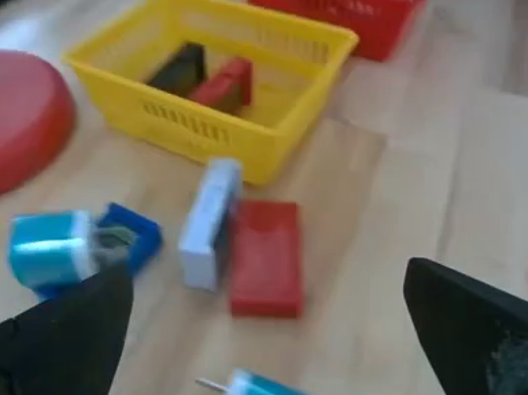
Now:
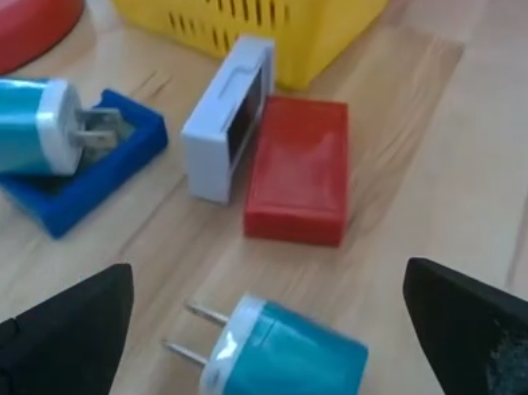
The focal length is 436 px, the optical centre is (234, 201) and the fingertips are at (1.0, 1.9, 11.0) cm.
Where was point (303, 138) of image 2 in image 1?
[267, 236]
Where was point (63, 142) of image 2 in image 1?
[89, 260]
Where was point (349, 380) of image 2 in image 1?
out of view
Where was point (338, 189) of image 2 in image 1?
[295, 277]
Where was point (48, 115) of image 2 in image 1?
[79, 242]
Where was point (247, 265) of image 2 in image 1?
[234, 339]
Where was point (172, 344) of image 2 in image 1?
out of view
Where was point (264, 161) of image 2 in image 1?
[240, 257]
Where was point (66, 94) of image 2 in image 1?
[88, 224]
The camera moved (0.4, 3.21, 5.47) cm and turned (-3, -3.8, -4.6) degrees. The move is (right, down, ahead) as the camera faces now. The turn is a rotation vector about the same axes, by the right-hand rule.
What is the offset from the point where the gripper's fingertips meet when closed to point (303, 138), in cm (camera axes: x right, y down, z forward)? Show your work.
In image 1: (267, 236)
Lens distortion: small
With the camera's turn undone = (267, 236) rotated by (3, 3.8, 4.6) degrees = (294, 217)
Shift in y = 217 - 138 = 79 px
Pixels from centre = 217 - 201 = 16 px
Depth = (focal length * move down - pixels from centre * move ahead) / shift = (436 * 3.21 - 16 * 5.47) / 79 = (1399.56 - 87.52) / 79 = 1312.04 / 79 = 16.6 cm
Right of the camera = (x - centre x) * depth / focal length = (303 - 234) * 16.6 / 436 = 2.6 cm
Down from the camera = (y - centre y) * depth / focal length = (138 - 201) * 16.6 / 436 = -2.4 cm
From the fingertips = (right, down, depth) - fingertips = (2.6, -2.4, 16.6) - (1.0, 1.9, 11.0) = (1.6, -4.3, 5.6) cm
If I closed now, would that point be between the fingertips? no
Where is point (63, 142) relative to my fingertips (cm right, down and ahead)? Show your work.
In image 1: (89, 260)
Lens distortion: small
With the camera's turn undone = (89, 260) rotated by (3, 3.8, 4.6) degrees = (118, 226)
Shift in y = 226 - 142 = 84 px
Pixels from centre = 226 - 201 = 25 px
Depth = (focal length * move down - pixels from centre * move ahead) / shift = (436 * 3.21 - 25 * 5.47) / 84 = (1399.56 - 136.75) / 84 = 1262.81 / 84 = 15.0 cm
Right of the camera = (x - centre x) * depth / focal length = (63 - 234) * 15.0 / 436 = -5.9 cm
Down from the camera = (y - centre y) * depth / focal length = (142 - 201) * 15.0 / 436 = -2.0 cm
From the fingertips = (right, down, depth) - fingertips = (-5.9, -2.0, 15.0) - (1.0, 1.9, 11.0) = (-6.9, -3.9, 4.0) cm
If I closed now, would that point be between the fingertips? no
